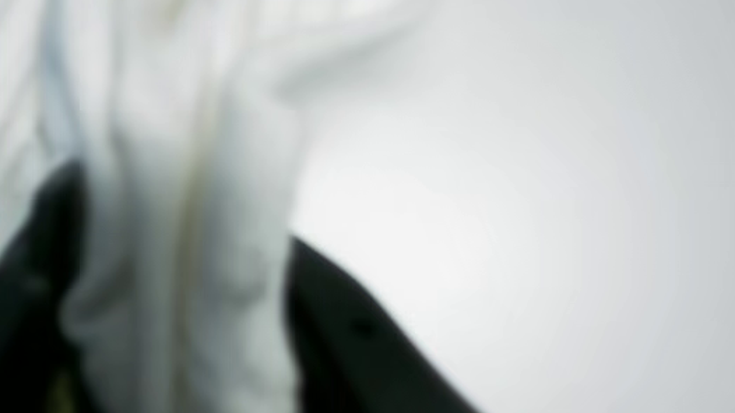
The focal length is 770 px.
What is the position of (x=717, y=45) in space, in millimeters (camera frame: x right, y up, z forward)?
(83, 39, 221)

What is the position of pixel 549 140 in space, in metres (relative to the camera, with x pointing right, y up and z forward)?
(0.044, 0.016, 0.214)

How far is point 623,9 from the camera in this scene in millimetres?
219

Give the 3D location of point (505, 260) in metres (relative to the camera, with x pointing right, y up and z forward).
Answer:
(0.033, -0.014, 0.211)

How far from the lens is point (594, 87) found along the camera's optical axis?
0.22m

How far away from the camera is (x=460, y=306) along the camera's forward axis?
20.8cm

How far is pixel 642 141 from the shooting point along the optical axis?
0.22 meters

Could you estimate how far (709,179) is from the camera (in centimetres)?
21.7

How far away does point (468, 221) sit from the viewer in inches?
8.28

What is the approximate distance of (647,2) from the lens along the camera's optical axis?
0.720ft

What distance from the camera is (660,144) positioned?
21.7 cm

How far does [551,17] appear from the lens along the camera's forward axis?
0.22 metres
